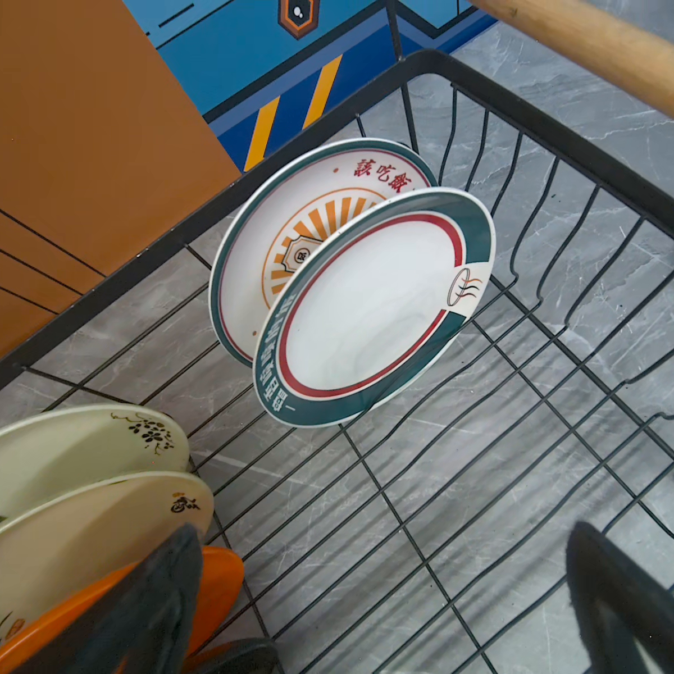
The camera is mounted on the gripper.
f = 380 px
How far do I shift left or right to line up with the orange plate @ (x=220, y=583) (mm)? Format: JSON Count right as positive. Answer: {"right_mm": -107}
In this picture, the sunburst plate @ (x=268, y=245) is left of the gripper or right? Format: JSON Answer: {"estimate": "left"}
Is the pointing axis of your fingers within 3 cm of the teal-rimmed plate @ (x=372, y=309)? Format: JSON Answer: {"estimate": true}
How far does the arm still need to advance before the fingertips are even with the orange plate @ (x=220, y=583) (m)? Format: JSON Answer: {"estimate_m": 0.095}
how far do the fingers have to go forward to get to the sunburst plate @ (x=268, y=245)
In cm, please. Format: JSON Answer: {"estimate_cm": 16.5}
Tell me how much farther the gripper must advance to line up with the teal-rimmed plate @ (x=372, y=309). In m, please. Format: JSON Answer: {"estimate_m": 0.169}
